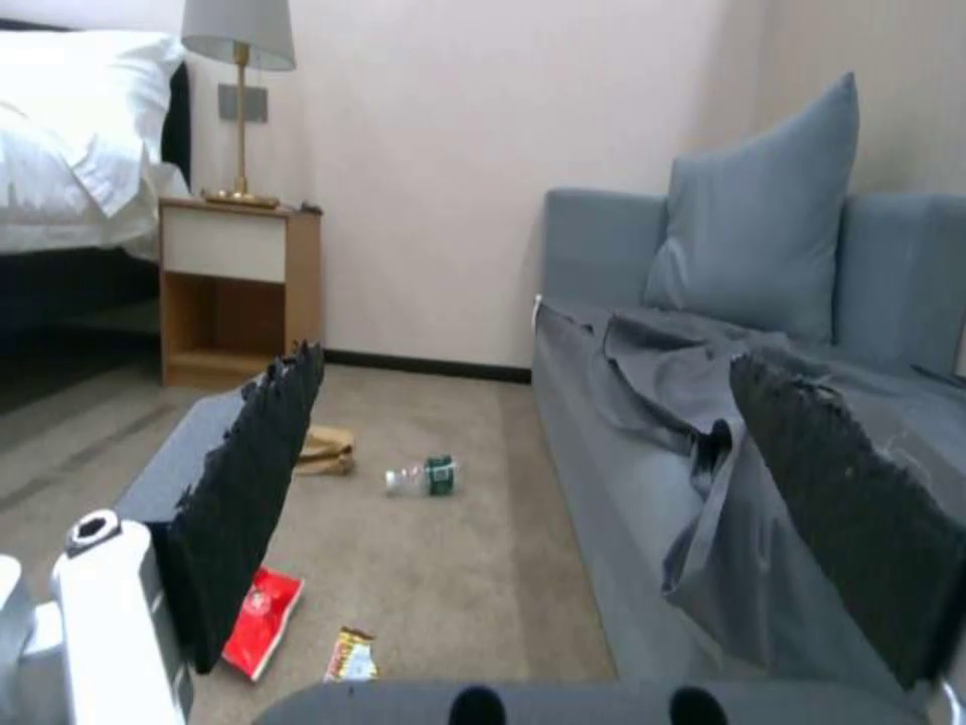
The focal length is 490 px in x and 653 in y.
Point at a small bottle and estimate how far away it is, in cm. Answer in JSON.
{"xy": [431, 476], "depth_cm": 109.8}
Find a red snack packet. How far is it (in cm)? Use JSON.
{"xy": [273, 595], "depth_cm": 71.7}
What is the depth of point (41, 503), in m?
0.913
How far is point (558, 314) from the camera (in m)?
1.205
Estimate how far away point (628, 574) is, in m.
0.594
